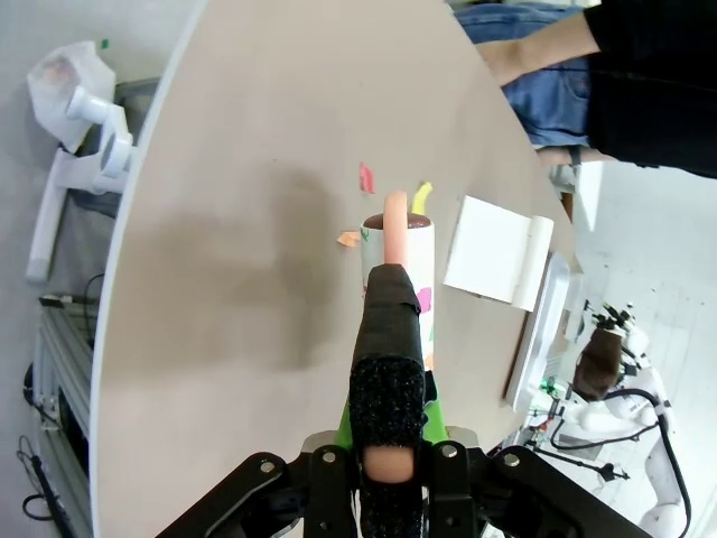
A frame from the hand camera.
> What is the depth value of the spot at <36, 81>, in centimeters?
59.1 centimeters
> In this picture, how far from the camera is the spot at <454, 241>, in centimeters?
43.4 centimeters
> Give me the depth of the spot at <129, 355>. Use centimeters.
18.1 centimeters
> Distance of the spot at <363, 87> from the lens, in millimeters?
273 millimeters
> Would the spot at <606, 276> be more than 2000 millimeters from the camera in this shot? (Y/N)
Y
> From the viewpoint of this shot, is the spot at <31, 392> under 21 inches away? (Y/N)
N
